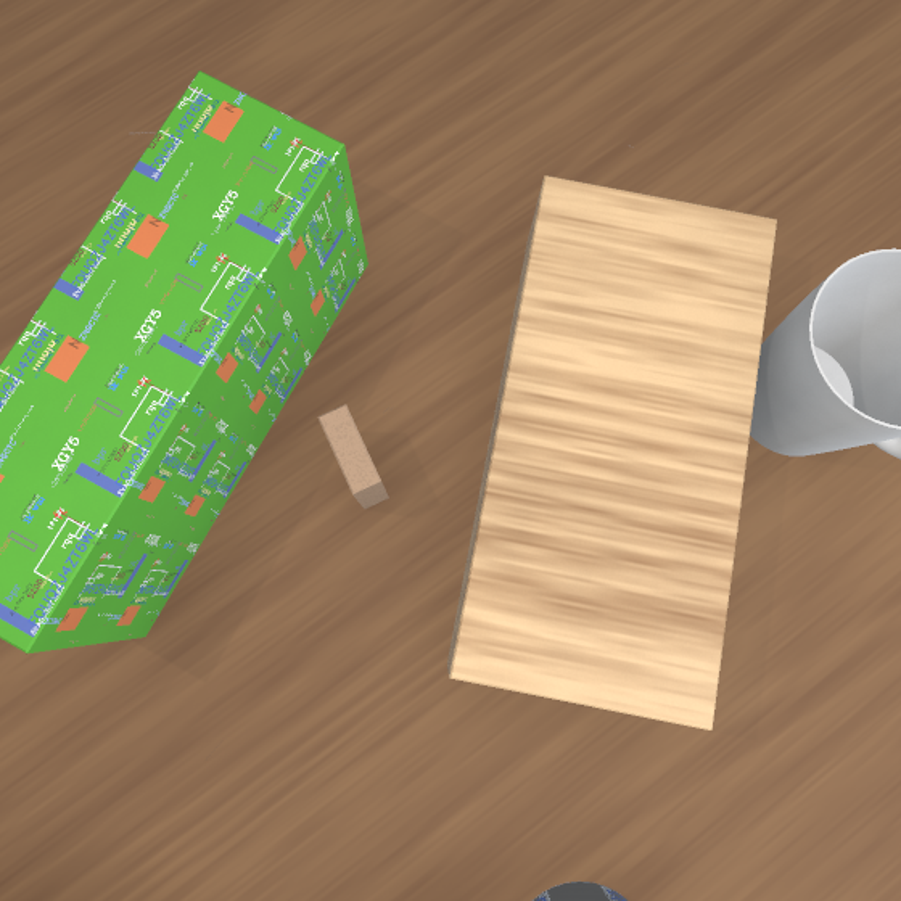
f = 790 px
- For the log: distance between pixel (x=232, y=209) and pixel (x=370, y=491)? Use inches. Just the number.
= 5.0
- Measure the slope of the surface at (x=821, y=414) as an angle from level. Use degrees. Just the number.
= 87
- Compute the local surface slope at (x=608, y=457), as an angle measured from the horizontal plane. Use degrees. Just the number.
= 0
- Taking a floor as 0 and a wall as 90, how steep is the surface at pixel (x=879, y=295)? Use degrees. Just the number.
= 86
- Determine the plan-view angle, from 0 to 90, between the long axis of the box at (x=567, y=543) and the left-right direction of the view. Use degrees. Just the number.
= 79
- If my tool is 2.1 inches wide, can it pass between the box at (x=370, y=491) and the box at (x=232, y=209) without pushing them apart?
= no
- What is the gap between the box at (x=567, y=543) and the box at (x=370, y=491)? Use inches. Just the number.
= 1.7
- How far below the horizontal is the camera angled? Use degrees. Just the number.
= 79
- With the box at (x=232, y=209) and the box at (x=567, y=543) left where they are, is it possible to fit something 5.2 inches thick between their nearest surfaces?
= no
